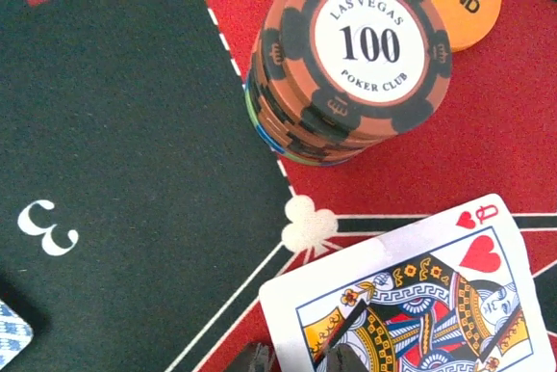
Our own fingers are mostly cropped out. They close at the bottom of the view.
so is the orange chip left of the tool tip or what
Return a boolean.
false

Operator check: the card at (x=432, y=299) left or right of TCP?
right

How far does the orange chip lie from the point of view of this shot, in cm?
12 centimeters

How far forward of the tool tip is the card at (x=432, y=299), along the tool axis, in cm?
2 centimeters

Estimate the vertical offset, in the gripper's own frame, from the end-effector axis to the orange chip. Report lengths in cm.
up: 8 centimeters

